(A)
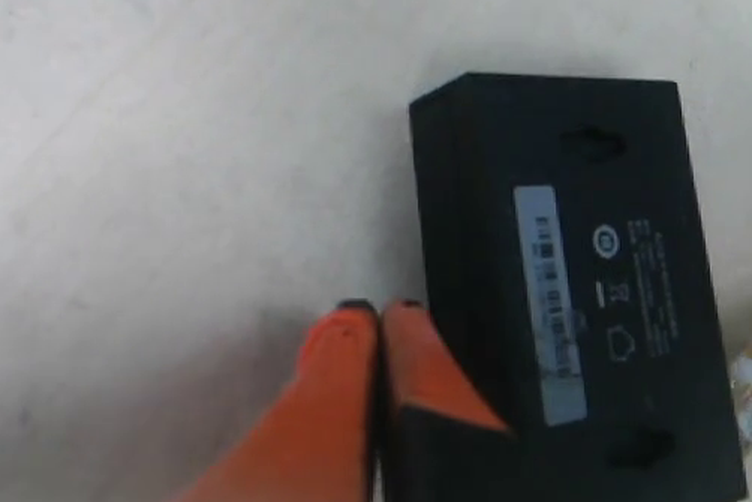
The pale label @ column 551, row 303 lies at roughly 4.7 inches from the camera.
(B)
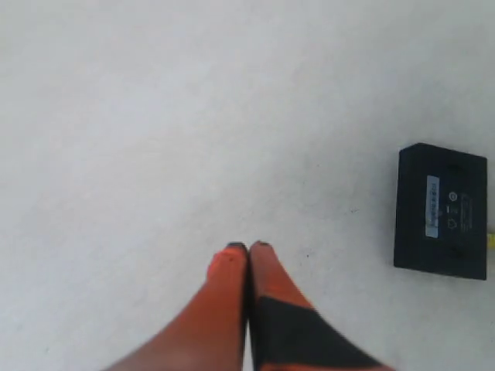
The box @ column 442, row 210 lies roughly 6.9 inches from the fingertips.
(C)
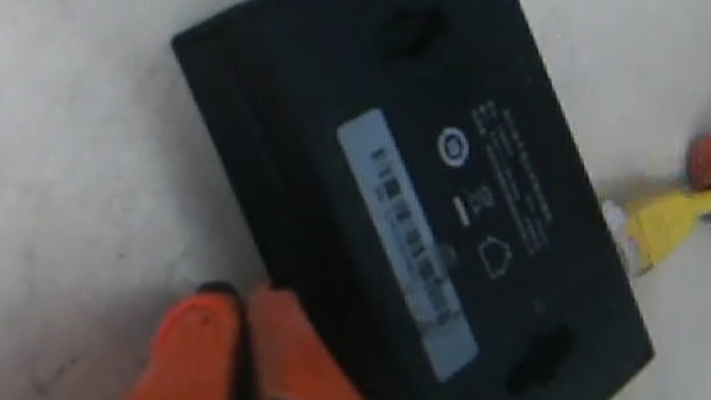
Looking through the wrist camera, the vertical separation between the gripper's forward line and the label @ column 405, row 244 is 0.7 inches up.
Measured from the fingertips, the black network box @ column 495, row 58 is 2.2 inches away.
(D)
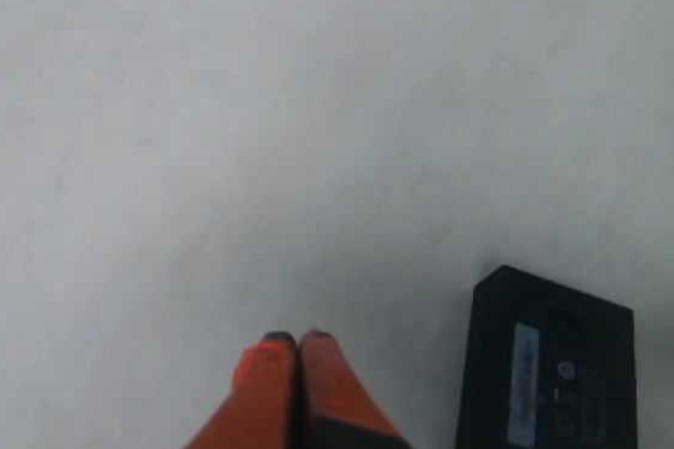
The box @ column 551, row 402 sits 4.3 inches from the gripper's fingertips.
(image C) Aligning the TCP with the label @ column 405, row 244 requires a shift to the right.
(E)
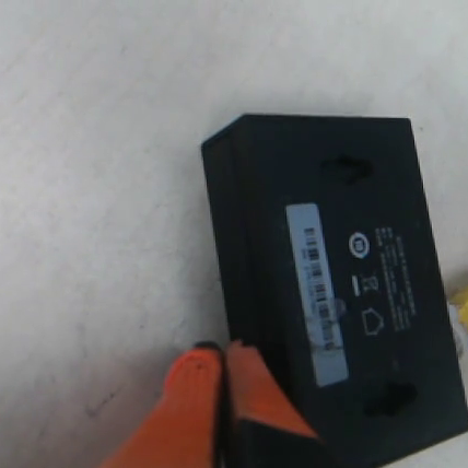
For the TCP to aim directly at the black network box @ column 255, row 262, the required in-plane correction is 0.2 inches right and 1.0 inches up.
